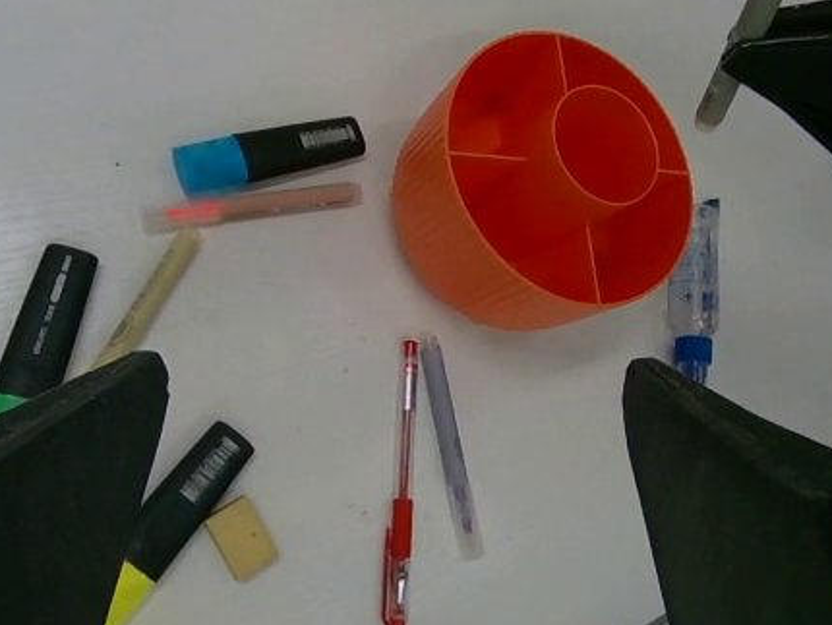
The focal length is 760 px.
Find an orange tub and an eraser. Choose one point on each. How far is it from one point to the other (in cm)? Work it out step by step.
Orange tub: pixel (445, 242), depth: about 36.8 cm
Eraser: pixel (242, 538), depth: about 34.8 cm
Gap in the image plane: about 16.7 cm
Depth gap = 36.8 - 34.8 = 2.0 cm
Total distance = sqrt(gap in the image plane^2 + depth gap^2) = sqrt(16.7^2 + 2.0^2) = 16.8 cm
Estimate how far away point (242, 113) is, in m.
0.414
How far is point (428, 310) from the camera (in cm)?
42.8
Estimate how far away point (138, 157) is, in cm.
38.5
